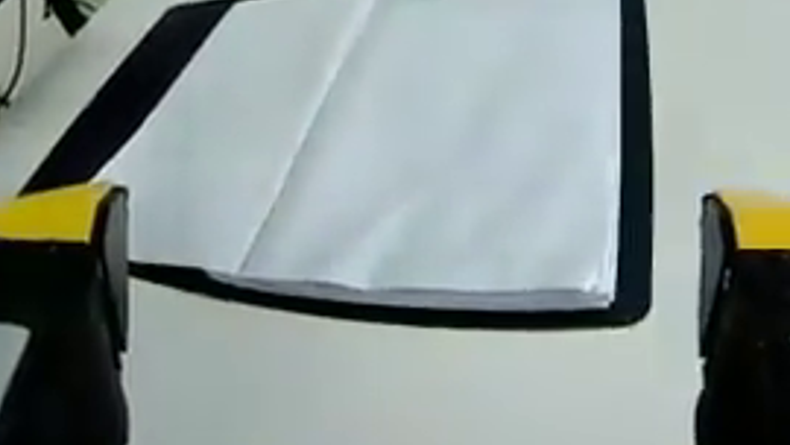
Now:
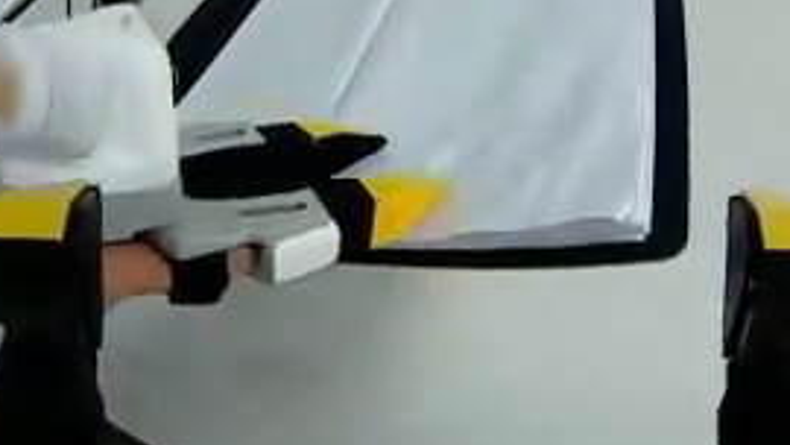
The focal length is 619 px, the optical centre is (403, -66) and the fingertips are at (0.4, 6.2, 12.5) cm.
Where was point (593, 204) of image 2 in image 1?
[559, 269]
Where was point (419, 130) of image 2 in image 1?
[384, 180]
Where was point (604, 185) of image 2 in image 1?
[570, 251]
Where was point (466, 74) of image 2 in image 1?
[433, 126]
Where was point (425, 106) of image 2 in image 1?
[390, 156]
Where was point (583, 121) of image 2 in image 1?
[549, 182]
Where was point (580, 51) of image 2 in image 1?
[546, 106]
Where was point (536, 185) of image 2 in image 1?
[503, 246]
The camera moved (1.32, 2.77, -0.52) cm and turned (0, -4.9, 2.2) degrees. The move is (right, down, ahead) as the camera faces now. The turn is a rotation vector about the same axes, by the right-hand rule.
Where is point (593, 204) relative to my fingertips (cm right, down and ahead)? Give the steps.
In image 1: (559, 269)
Lens distortion: too large to triangulate
Estimated depth ≈ 21.7 cm
Right of the camera ≈ 7.4 cm
Down from the camera ≈ 10.5 cm
From the fingertips = (right, down, depth) - fingertips = (7.4, 10.5, 21.7) - (0.4, 6.2, 12.5) = (7.0, 4.3, 9.2) cm
Between the fingers? no
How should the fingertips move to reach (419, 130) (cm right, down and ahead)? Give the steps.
In image 1: (384, 180)
Lens distortion: too large to triangulate
Estimated depth ≈ 30.8 cm
Right of the camera ≈ 0.9 cm
Down from the camera ≈ 10.1 cm
From the fingertips = (right, down, depth) - fingertips = (0.9, 10.1, 30.8) - (0.4, 6.2, 12.5) = (0.5, 3.9, 18.3) cm
Between the fingers? no
